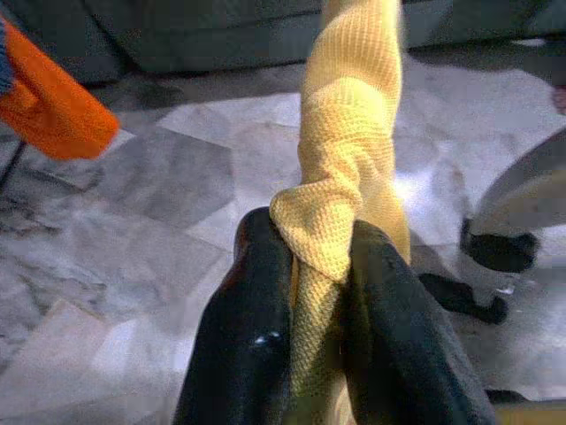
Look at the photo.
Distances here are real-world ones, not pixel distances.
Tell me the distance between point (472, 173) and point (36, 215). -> 123.4 centimeters
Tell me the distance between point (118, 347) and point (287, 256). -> 92.3 centimeters
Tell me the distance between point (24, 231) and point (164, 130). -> 50.4 centimeters
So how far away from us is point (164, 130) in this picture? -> 112.4 centimeters
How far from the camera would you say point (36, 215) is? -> 106.7 centimeters
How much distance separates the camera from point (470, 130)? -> 95.6 centimeters
